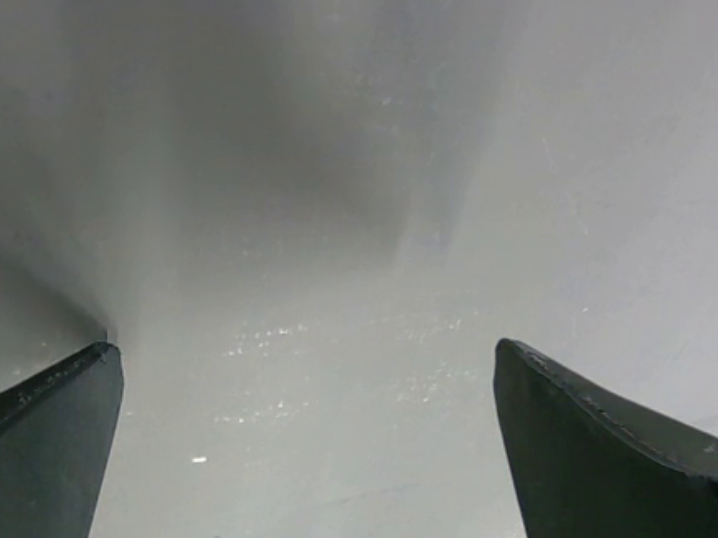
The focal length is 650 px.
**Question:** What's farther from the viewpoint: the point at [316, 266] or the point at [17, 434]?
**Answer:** The point at [316, 266].

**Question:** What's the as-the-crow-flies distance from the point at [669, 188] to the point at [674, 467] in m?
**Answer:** 0.135 m.

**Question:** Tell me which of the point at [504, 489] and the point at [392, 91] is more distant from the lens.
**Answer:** The point at [504, 489].

